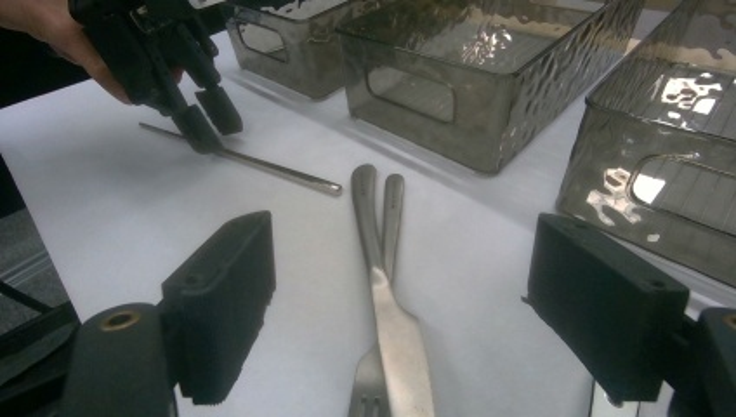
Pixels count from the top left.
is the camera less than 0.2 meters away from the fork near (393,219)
no
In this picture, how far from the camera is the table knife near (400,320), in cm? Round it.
Maybe 18 centimeters.
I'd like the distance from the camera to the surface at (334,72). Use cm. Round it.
Estimated at 36 centimeters.
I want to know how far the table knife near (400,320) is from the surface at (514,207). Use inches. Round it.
Just about 5 inches.
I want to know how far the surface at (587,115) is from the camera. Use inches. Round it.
Somewhere near 8 inches.
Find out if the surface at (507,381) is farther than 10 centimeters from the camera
yes
